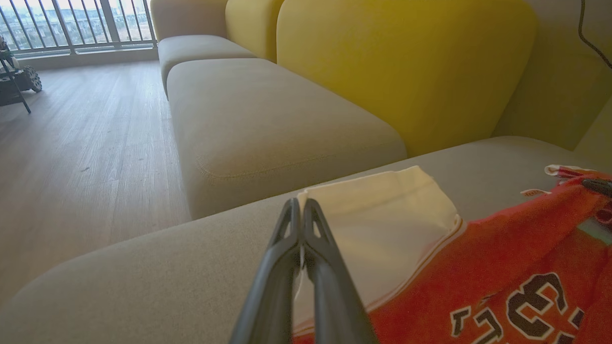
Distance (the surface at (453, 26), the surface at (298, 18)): 0.799 m.
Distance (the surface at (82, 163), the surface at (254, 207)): 1.218 m.
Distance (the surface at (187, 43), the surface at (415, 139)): 1.771 m.
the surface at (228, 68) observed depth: 1.129 m.
